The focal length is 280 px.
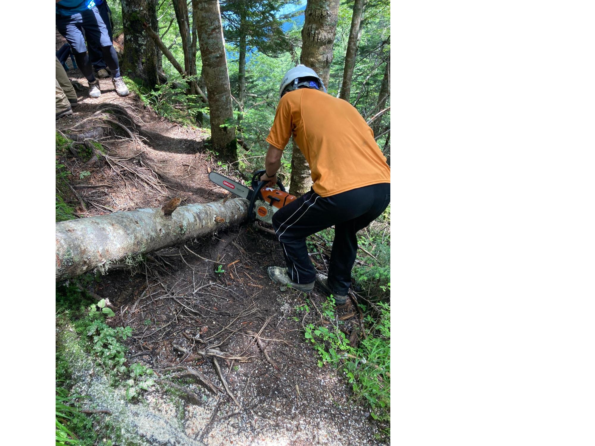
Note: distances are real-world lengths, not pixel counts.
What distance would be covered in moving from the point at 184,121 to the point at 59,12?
7.26ft

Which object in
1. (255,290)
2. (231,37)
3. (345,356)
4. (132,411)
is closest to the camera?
(132,411)

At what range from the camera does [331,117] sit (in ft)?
7.71

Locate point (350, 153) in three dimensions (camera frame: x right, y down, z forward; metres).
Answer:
(0.44, -0.56, 2.32)

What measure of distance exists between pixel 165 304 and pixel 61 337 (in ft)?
2.20

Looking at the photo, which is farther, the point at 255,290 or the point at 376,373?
the point at 255,290

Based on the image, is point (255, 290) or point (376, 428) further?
point (255, 290)

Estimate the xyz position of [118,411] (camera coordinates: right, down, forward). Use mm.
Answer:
(-928, 974, 1474)

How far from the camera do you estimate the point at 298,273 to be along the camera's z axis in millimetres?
2814

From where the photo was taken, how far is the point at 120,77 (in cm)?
518

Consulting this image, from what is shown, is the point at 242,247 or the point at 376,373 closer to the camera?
the point at 376,373

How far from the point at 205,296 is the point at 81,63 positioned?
4800 millimetres

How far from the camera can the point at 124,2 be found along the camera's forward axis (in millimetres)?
5645

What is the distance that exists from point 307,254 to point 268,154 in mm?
1052

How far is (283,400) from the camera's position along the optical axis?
186 centimetres

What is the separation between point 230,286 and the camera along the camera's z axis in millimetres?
2652

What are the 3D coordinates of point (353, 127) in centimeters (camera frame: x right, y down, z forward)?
(47, -81, 239)

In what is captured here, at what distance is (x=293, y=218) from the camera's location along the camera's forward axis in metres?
2.66

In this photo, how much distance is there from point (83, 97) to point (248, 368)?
536 centimetres

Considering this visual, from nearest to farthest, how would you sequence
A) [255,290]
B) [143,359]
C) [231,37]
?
[143,359] → [255,290] → [231,37]

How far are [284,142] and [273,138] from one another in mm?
112

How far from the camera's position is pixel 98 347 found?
5.51ft

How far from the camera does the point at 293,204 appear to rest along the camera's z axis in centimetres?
265
